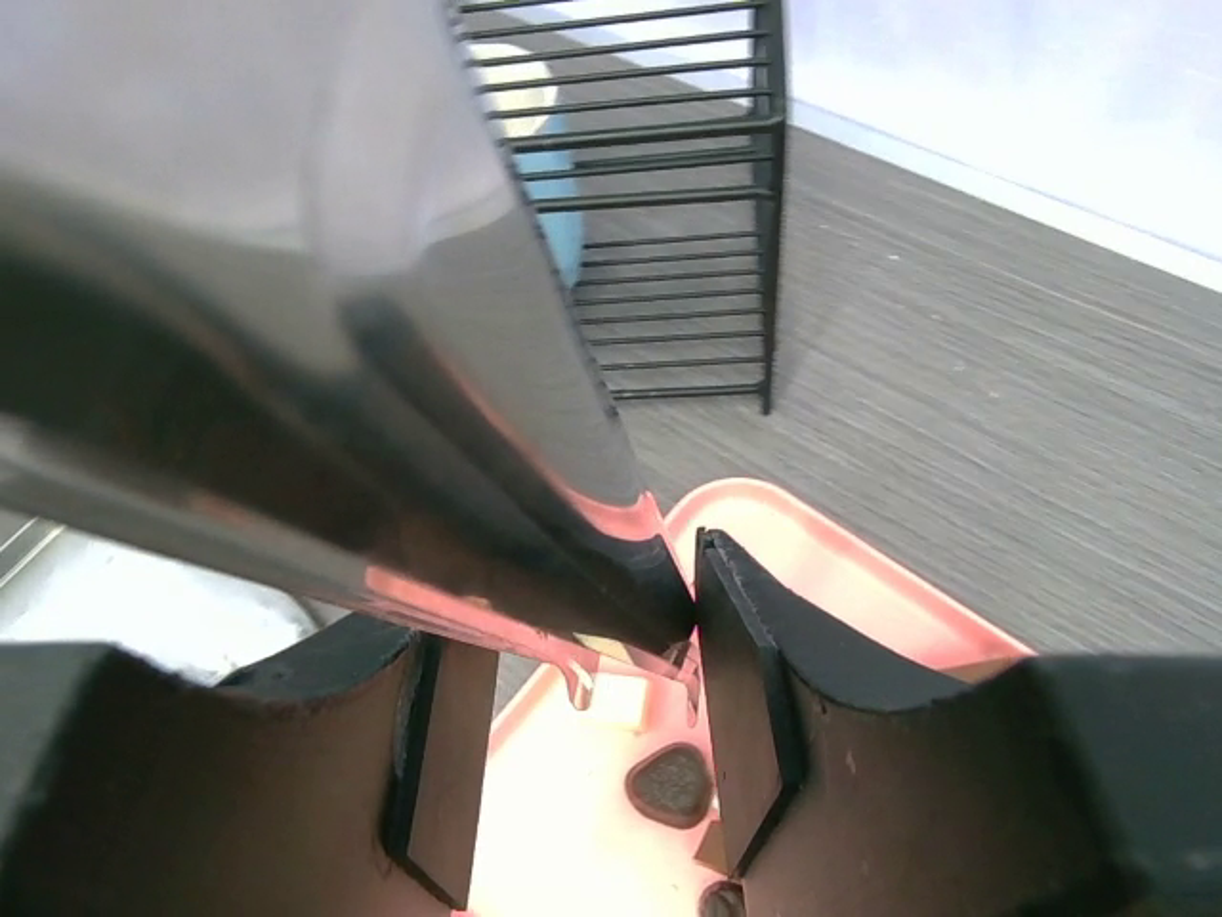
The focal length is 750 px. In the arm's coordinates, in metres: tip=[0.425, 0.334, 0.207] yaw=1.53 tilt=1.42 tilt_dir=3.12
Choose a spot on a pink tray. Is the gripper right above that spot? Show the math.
Pink tray: pixel (566, 849)
Where the gripper would land: (669, 729)
Error right in the picture ≈ -0.041 m
Error up in the picture ≈ -0.043 m
Picture right, in the arm's axes = (cos(yaw), sin(yaw)) = (cos(1.53), sin(1.53)) = (0.041, 0.999)
Picture up, in the arm's axes = (-sin(yaw), cos(yaw)) = (-0.999, 0.041)
Move = error right × picture right + error up × picture up = -0.041 × (0.041, 0.999) + (-0.043) × (-0.999, 0.041) = (0.041, -0.043) m
Target = tip + move = (0.425, 0.334) + (0.041, -0.043) = (0.466, 0.291) m
Distance to move = √(0.041² + (-0.043)²) = 0.059 m
Lined up (within 0.02 m)? 0.059 ≥ 0.02, so no
